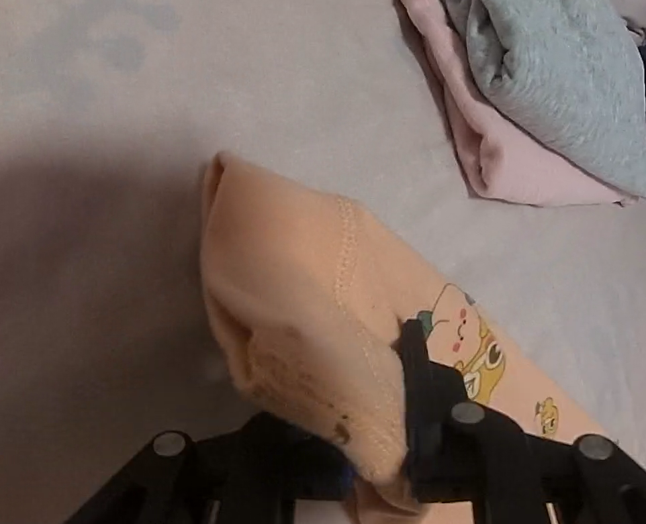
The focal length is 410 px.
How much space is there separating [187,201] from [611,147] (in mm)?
251

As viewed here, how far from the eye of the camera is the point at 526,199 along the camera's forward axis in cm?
20.9

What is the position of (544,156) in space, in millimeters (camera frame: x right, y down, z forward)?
(120, -57, 198)

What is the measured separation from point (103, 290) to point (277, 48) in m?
0.12

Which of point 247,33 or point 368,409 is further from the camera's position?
point 247,33

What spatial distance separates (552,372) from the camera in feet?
0.65

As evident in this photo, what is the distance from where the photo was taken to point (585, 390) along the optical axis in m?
0.21

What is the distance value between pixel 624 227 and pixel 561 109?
0.20m

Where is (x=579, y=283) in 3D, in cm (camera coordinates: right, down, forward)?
(16.6, 1.7, 23.5)

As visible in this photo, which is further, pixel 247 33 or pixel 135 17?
pixel 247 33

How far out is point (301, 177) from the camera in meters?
0.15

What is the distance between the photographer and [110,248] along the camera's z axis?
0.360 ft

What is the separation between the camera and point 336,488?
0.07 m

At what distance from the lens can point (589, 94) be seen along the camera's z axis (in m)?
0.20

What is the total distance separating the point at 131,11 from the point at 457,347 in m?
0.18

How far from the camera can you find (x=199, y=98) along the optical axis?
0.14 m

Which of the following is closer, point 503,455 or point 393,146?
point 503,455
